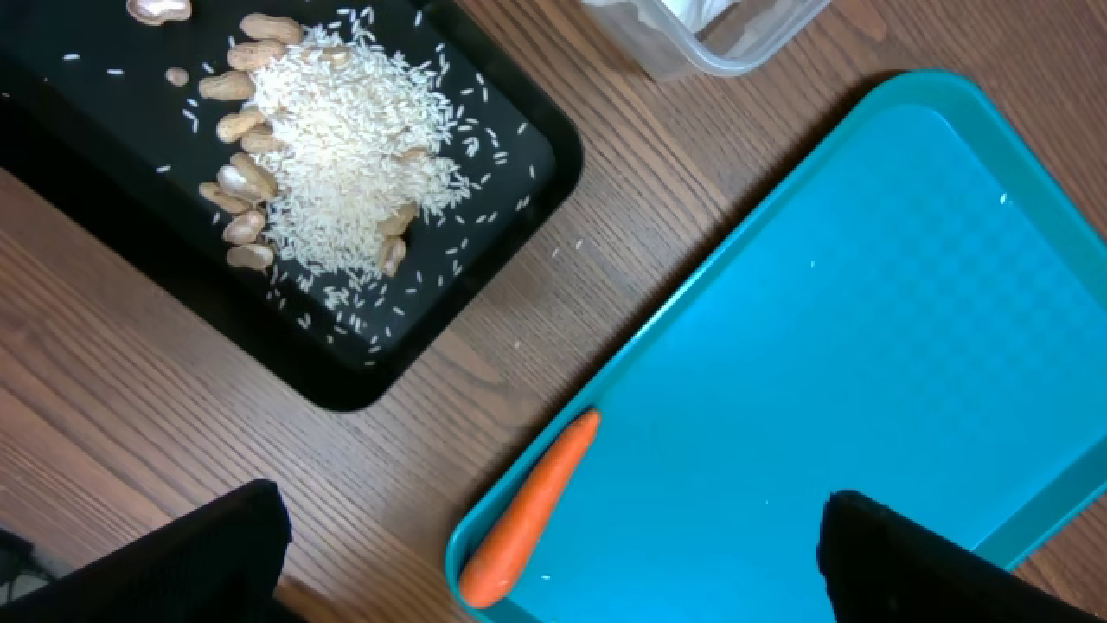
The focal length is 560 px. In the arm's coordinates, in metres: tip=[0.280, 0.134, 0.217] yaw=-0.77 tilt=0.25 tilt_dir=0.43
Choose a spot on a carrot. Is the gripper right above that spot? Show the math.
Carrot: at (497, 563)
Spot straight below the gripper: (516, 285)
Offset right in the image ~ -0.012 m
Offset up in the image ~ -0.157 m
Image right, in the arm's axes = (cos(yaw), sin(yaw)) = (cos(-0.77), sin(-0.77)) = (0.718, -0.696)
Image up, in the arm's axes = (-sin(yaw), cos(yaw)) = (0.696, 0.718)
Move = offset right * image right + offset up * image up = -0.012 * (0.718, -0.696) + (-0.157) * (0.696, 0.718) = (-0.118, -0.104) m
Target = tip + move = (0.280, 0.134) + (-0.118, -0.104) = (0.162, 0.030) m
Distance to move = sqrt((-0.118)**2 + (-0.104)**2) = 0.157 m
Lined up (within 0.02 m)? 0.157 >= 0.02, so no
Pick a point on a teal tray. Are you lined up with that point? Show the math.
Teal tray: at (870, 355)
Spot straight below the gripper: (516, 285)
Offset right in the image ~ 0.216 m
Offset up in the image ~ -0.043 m
Image right, in the arm's axes = (cos(yaw), sin(yaw)) = (cos(-0.77), sin(-0.77)) = (0.718, -0.696)
Image up, in the arm's axes = (-sin(yaw), cos(yaw)) = (0.696, 0.718)
Move = offset right * image right + offset up * image up = 0.216 * (0.718, -0.696) + (-0.043) * (0.696, 0.718) = (0.125, -0.181) m
Target = tip + move = (0.280, 0.134) + (0.125, -0.181) = (0.405, -0.047) m
Distance to move = sqrt(0.125**2 + (-0.181)**2) = 0.220 m
Lined up (within 0.02 m)? 0.220 >= 0.02, so no
